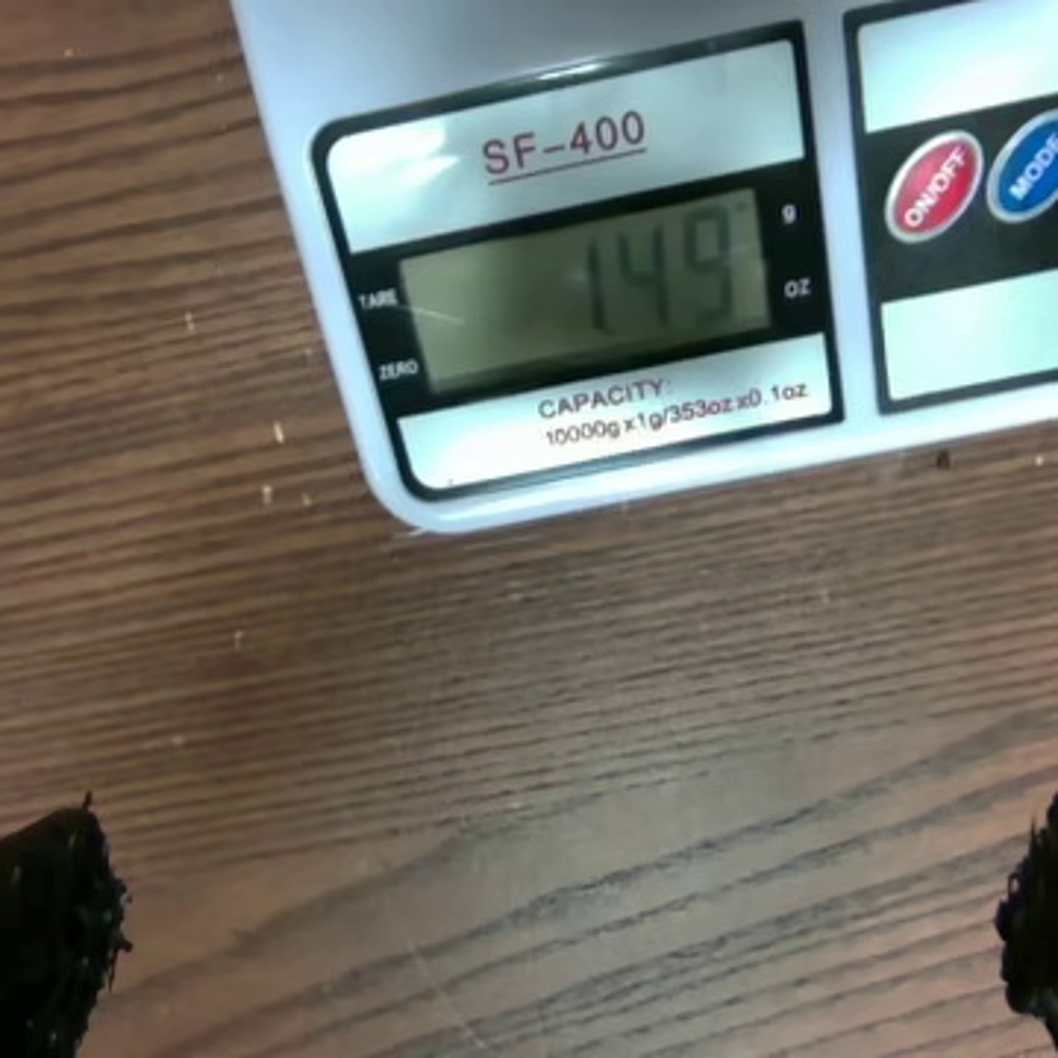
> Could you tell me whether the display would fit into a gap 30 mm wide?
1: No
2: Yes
2: Yes
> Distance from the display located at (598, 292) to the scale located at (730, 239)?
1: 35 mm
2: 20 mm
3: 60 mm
2: 20 mm
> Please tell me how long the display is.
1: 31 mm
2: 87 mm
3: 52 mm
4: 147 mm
3: 52 mm
